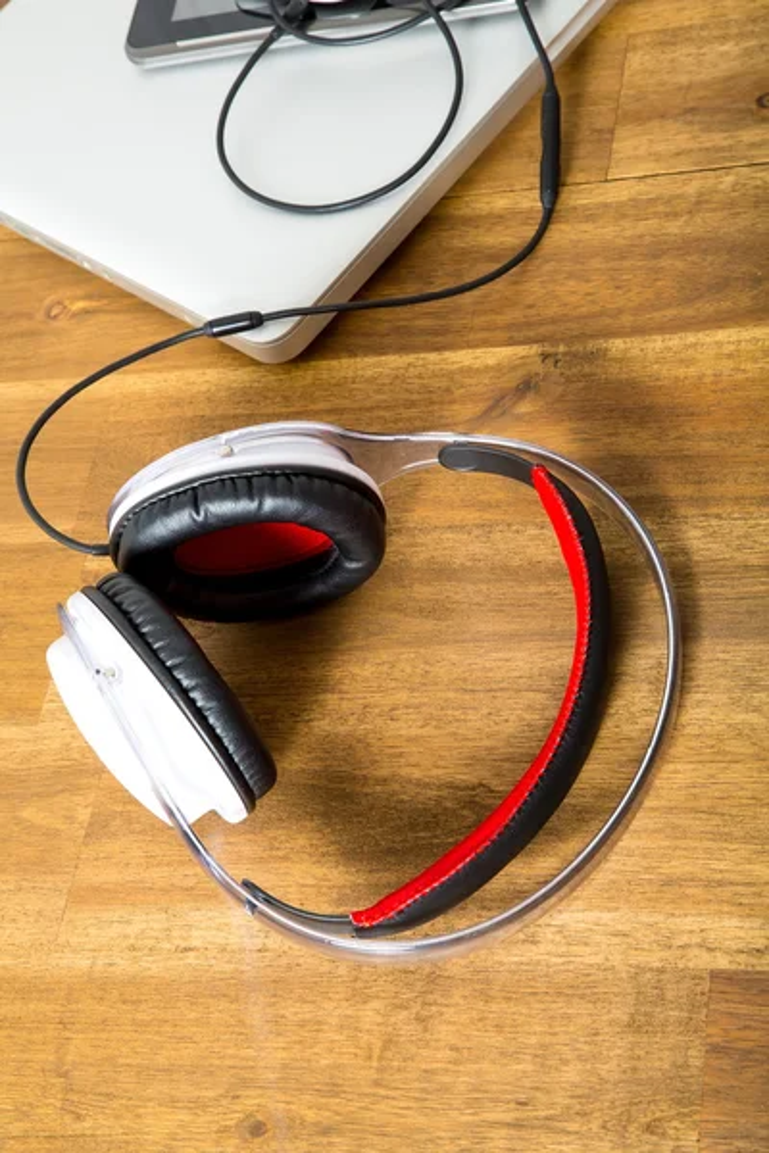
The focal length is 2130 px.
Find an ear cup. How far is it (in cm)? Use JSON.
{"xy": [252, 542], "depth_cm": 69.2}
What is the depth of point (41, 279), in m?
0.861
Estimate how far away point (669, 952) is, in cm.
63.8
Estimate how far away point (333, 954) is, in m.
0.653
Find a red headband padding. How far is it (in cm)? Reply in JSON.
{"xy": [550, 754], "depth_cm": 63.5}
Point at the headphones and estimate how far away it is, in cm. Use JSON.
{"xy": [283, 565], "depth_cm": 70.4}
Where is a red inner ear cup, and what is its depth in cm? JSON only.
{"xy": [250, 548], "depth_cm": 69.5}
